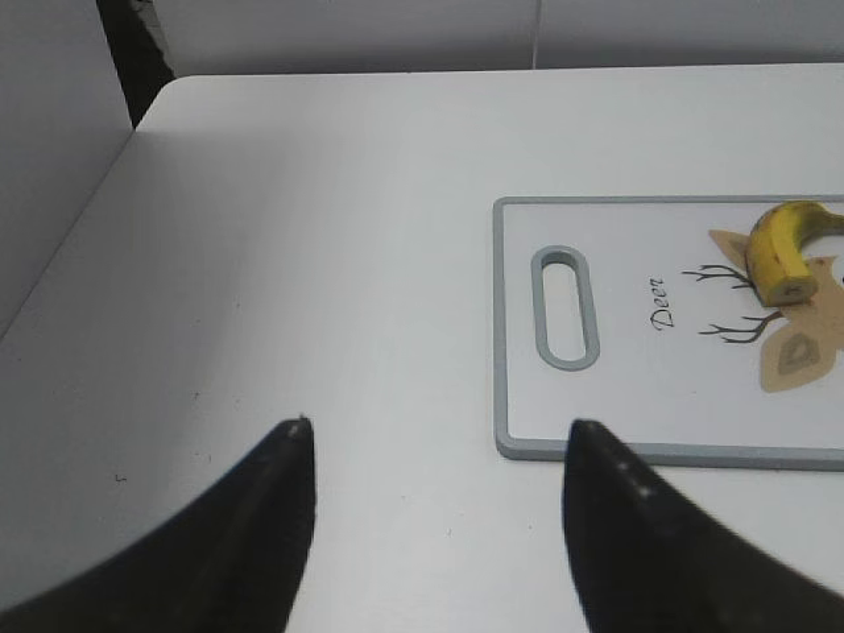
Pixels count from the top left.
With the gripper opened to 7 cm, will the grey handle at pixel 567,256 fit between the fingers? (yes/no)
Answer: Yes.
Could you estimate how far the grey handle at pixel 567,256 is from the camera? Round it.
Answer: Around 48 cm.
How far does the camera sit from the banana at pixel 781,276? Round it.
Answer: I'd estimate 42 cm.
